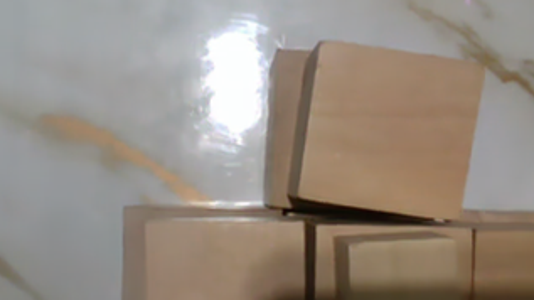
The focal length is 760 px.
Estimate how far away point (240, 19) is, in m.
0.33
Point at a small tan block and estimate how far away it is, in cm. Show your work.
Pixel: (389, 100)
Opposite edges: (300, 118), (470, 143)
Apparent span = √((470 - 300)² + (143 - 118)²) = 172 px
Actual span ≈ 5.1 cm
Depth = focal length · actual span / apparent span = 760 · 5.1 / 172 = 22.5 cm
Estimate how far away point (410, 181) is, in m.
0.23
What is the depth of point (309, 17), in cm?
33.3
